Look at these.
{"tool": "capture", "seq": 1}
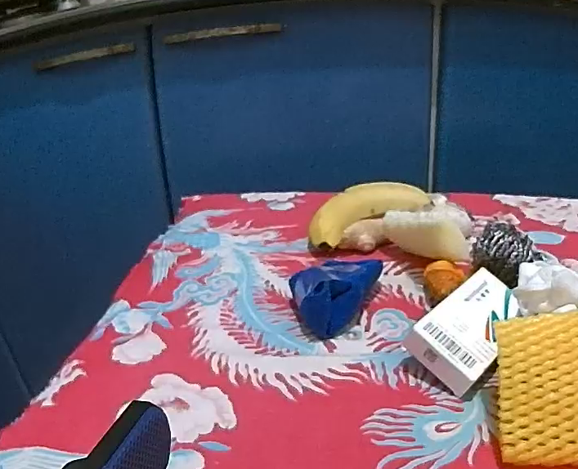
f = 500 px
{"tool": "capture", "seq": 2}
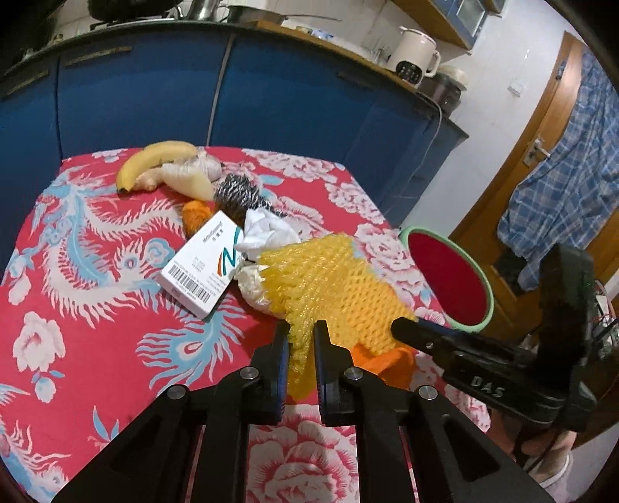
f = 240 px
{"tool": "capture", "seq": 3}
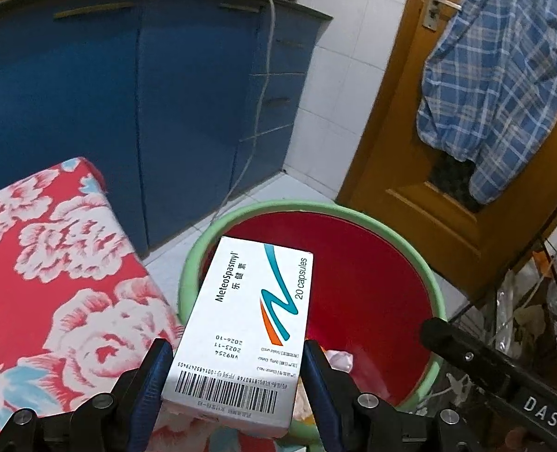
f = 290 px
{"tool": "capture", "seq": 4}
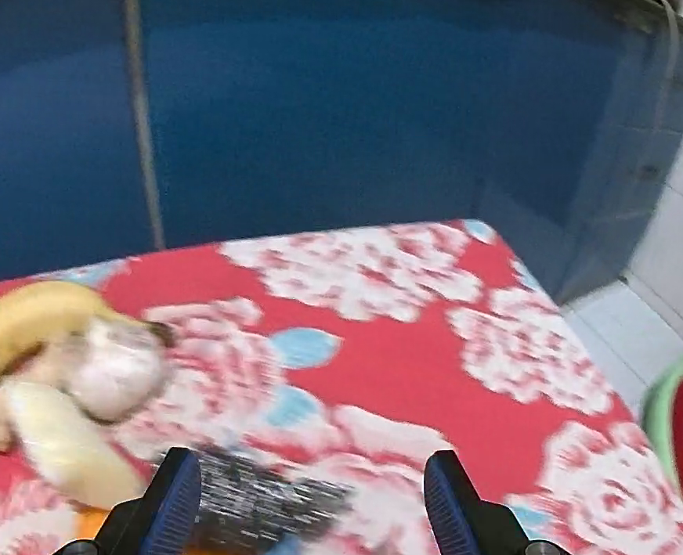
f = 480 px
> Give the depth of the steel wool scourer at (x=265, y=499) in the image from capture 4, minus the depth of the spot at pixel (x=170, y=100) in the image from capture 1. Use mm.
-487
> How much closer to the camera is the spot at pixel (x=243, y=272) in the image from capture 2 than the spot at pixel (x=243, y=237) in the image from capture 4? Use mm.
370
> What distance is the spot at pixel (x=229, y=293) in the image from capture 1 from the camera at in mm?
400
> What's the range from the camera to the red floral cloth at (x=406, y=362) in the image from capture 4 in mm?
271
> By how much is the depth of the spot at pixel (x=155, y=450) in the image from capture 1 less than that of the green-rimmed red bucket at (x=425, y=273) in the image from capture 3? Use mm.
160
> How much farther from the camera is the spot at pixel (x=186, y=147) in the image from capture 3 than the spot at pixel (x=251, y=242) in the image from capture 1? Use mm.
247
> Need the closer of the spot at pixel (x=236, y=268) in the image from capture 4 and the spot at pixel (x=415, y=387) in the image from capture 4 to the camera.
spot at pixel (x=415, y=387) in the image from capture 4
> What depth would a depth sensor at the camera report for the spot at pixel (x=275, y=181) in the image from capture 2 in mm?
346
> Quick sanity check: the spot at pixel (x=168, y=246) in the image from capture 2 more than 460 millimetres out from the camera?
no
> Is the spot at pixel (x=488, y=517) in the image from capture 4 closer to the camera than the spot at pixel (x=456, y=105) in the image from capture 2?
yes
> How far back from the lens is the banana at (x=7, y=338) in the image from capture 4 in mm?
225
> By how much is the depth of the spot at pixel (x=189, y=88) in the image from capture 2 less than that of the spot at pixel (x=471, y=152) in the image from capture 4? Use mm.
289
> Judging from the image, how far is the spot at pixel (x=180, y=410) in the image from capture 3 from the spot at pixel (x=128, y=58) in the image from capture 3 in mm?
589
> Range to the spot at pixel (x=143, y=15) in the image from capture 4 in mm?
345
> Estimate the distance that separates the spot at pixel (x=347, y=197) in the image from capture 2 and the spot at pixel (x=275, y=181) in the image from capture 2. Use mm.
124
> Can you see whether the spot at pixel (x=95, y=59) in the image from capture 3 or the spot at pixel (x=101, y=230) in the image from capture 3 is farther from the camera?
spot at pixel (x=95, y=59) in the image from capture 3
